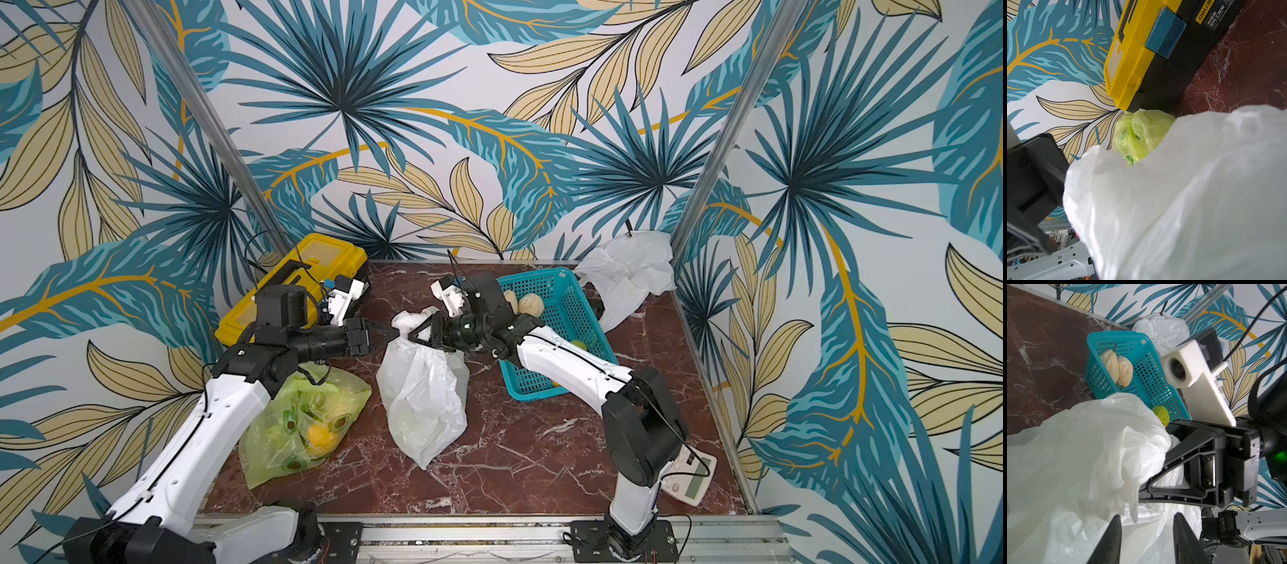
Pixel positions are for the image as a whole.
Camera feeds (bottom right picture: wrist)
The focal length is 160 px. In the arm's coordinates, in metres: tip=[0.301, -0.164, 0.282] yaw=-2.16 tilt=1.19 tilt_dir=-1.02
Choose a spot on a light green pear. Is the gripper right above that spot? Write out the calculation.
Light green pear: at (1161, 412)
Spot straight below the gripper: (1025, 526)
Offset right in the image ≈ 0.256 m
Offset up in the image ≈ 0.297 m
Image right, in the arm's axes = (cos(yaw), sin(yaw)) = (cos(-2.16), sin(-2.16)) = (-0.556, -0.831)
Image up, in the arm's axes = (-sin(yaw), cos(yaw)) = (0.831, -0.556)
Move = offset right × image right + offset up × image up = 0.256 × (-0.556, -0.831) + 0.297 × (0.831, -0.556) = (0.104, -0.378) m
Goal = tip + move = (0.301, -0.164) + (0.104, -0.378) = (0.405, -0.542) m
Length of the move = √(0.104² + (-0.378)²) = 0.392 m
Lined up (within 0.02 m)? 0.392 ≥ 0.02, so no
